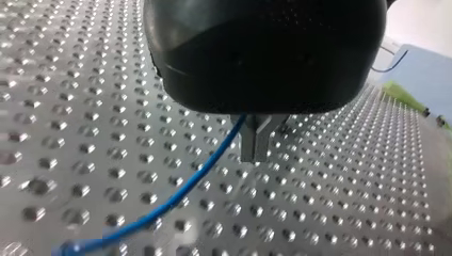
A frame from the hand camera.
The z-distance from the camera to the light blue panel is 87.0 centimetres.
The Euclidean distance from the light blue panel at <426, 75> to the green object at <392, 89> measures 36.5 centimetres.
